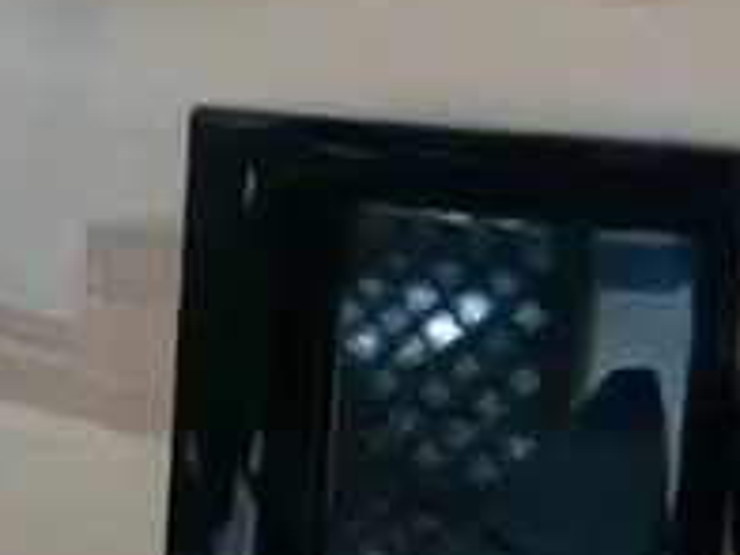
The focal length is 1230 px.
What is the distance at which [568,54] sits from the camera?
0.125 metres

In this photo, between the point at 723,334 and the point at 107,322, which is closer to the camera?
the point at 723,334

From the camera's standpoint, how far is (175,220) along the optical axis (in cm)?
16.0

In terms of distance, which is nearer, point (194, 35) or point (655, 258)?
point (655, 258)

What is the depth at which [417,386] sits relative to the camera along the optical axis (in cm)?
12.8

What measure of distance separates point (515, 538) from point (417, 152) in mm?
57

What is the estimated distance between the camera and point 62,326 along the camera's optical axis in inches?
6.82

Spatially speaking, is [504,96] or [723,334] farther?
[504,96]

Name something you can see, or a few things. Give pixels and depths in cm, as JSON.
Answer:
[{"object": "small square black plate", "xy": [439, 375], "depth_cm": 12.7}]

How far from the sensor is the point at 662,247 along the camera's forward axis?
0.370 ft

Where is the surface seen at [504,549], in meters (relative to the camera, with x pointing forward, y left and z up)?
(0.072, -0.008, -0.016)

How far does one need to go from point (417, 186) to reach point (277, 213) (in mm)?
16

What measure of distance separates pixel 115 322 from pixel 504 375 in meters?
0.064

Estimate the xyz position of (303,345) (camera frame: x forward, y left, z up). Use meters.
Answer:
(0.134, 0.006, -0.007)

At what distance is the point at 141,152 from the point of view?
163 millimetres

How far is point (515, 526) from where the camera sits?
0.075 metres

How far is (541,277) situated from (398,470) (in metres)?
0.027

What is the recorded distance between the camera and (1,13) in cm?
17.8
